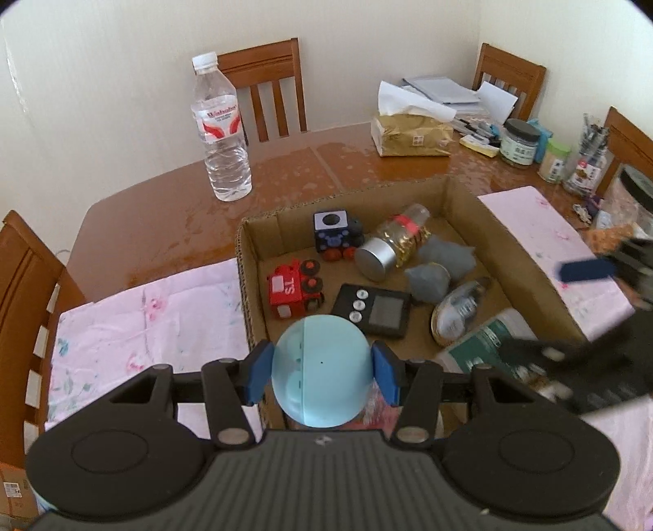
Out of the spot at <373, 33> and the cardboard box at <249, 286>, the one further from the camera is the spot at <373, 33>.
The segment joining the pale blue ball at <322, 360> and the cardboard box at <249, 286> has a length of 13.7 cm.
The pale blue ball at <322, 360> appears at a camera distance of 13.5 cm.
